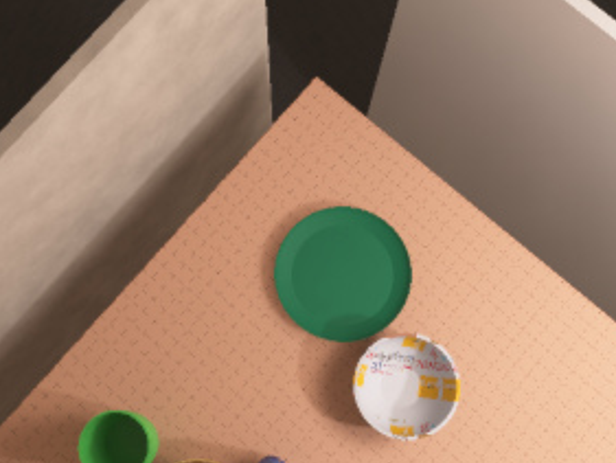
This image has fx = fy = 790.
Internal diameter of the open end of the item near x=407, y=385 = 13.7 cm
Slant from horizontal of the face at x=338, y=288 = 0°
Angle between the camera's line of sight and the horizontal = 77°
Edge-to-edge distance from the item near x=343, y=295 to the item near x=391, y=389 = 2.3 cm
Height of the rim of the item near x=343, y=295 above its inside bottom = 1.4 cm
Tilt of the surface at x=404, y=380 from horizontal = 1°
